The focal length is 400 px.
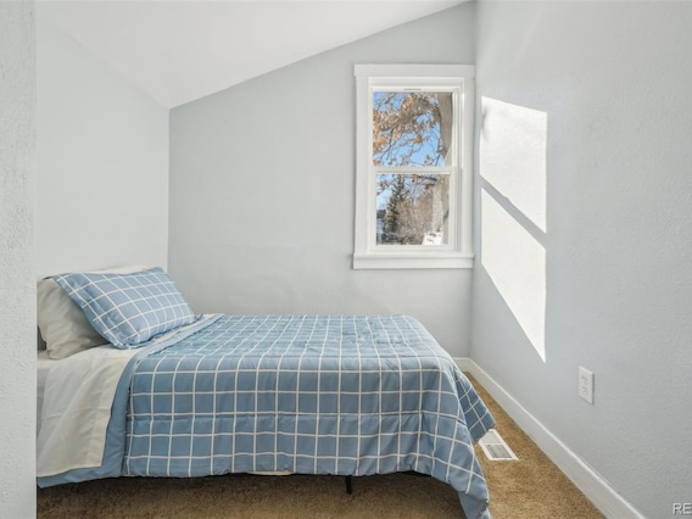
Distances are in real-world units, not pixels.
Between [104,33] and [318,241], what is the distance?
1722 mm

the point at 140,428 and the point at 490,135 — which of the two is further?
the point at 490,135

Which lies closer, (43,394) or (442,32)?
(43,394)

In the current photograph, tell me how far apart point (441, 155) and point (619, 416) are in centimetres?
222

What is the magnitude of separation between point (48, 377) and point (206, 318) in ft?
2.93

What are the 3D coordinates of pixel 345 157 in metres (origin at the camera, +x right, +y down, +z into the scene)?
(0.00, -0.77, 3.00)

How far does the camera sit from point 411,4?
2733 millimetres

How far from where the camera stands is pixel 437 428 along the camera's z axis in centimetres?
141

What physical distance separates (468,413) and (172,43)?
2.47 m

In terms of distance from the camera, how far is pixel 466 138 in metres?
2.97

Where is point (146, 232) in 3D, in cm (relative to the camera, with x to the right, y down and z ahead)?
(-133, -18, 272)

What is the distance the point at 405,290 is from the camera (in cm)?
302

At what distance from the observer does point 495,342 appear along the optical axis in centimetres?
252

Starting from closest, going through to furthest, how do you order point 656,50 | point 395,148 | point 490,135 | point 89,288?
point 656,50 → point 89,288 → point 490,135 → point 395,148

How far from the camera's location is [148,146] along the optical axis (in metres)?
2.71

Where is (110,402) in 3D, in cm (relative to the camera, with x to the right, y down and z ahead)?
(-84, 51, 146)

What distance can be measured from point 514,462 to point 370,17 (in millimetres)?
2805

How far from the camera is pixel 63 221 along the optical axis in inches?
77.5

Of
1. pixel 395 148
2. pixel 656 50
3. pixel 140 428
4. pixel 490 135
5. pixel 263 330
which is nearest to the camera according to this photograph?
pixel 656 50

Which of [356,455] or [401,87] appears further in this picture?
[401,87]

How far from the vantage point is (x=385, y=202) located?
3105mm

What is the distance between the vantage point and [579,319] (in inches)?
62.9

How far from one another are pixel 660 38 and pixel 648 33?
0.20 ft
